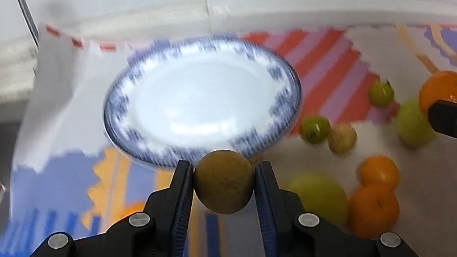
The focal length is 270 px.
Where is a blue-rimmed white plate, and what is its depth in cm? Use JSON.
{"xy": [190, 99], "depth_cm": 30.4}
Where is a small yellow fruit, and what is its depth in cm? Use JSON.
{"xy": [341, 139], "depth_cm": 22.2}
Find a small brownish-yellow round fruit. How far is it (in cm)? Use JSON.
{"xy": [222, 173], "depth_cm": 11.1}
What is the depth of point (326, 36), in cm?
38.2
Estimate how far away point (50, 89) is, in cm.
30.2
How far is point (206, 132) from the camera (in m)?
0.264
